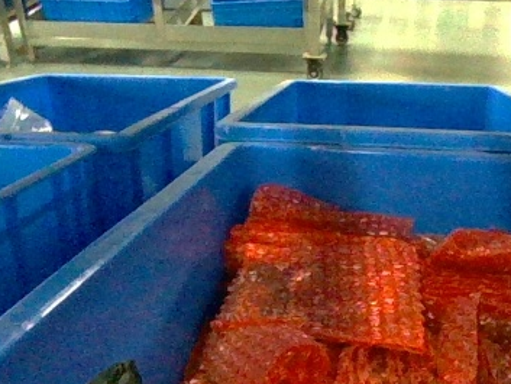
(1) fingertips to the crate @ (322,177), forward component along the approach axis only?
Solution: 0.410 m
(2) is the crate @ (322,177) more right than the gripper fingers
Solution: nope
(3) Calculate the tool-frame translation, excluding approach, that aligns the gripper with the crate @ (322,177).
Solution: left by 0.011 m, down by 0.139 m
